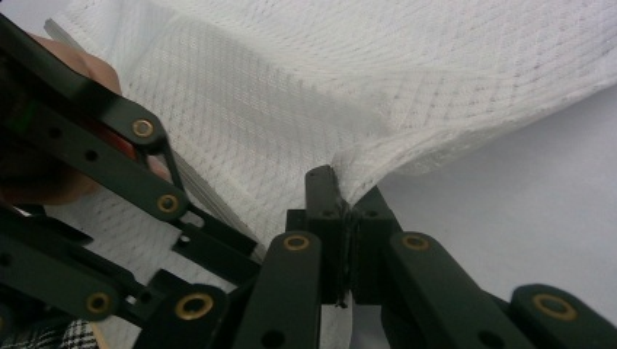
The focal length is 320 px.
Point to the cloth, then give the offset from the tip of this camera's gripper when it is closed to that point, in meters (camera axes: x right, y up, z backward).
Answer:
(328, 80), offset (0.001, 0.053, -0.044)

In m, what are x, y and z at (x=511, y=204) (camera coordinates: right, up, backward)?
(0.078, -0.012, -0.121)

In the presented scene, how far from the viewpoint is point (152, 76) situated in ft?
0.67

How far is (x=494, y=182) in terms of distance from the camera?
4.92 inches

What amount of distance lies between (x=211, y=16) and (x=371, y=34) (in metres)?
0.11

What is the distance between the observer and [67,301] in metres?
0.08

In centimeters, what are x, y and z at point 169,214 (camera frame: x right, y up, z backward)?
(-4.5, -1.3, -10.2)

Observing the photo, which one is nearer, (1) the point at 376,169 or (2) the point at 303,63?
(1) the point at 376,169

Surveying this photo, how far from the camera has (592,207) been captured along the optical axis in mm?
112

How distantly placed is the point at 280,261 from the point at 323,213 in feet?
0.07

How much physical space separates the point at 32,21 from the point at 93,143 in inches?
12.18

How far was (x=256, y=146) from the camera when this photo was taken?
0.541 feet

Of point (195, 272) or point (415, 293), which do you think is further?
point (195, 272)

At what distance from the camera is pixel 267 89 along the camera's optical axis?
16.6 centimetres

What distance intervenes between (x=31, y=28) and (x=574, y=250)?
1.425ft

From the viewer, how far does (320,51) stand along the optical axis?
0.17 meters

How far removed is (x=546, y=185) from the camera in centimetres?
11.9
